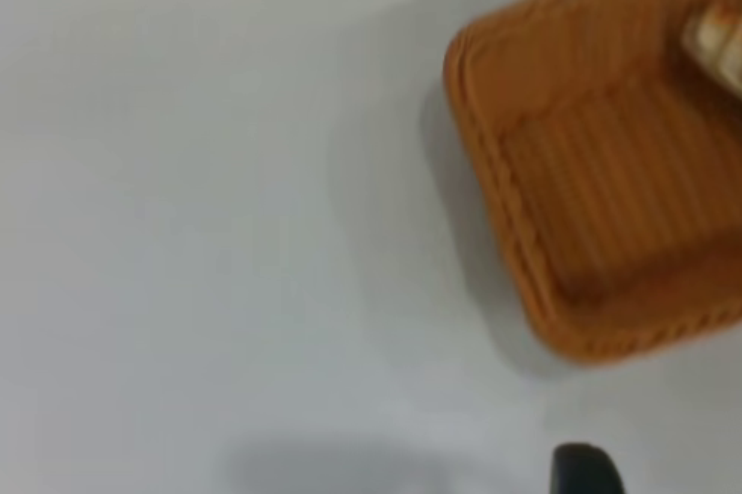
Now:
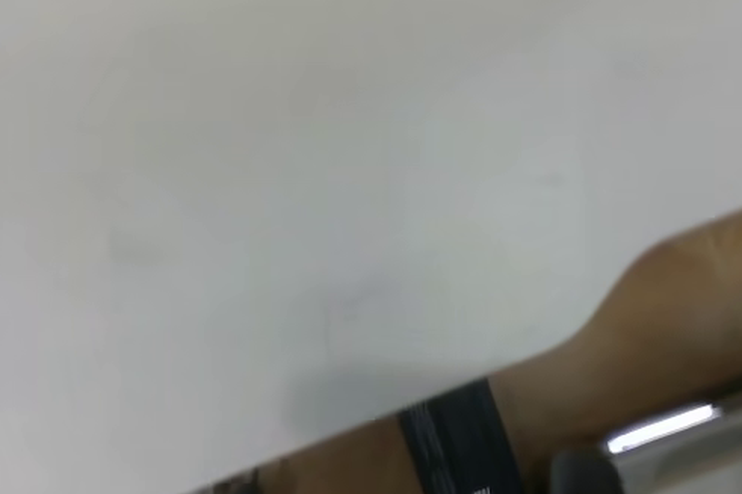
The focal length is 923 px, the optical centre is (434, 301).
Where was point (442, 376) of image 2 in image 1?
out of view
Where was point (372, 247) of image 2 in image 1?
out of view
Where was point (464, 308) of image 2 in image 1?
out of view
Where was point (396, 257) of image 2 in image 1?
out of view
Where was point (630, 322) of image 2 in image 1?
out of view
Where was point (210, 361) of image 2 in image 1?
out of view
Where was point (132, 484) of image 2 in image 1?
out of view
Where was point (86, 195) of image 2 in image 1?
out of view
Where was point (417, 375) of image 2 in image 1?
out of view
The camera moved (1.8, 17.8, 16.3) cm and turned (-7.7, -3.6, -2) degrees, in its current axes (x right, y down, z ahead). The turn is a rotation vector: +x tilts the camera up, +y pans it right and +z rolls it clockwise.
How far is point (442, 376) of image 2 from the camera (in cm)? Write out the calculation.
In image 1: out of view, so can't triangulate
Depth by eye ≈ 38.2 cm
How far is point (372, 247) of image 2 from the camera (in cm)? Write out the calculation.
In image 1: out of view, so can't triangulate
Depth by eye ≈ 38.3 cm
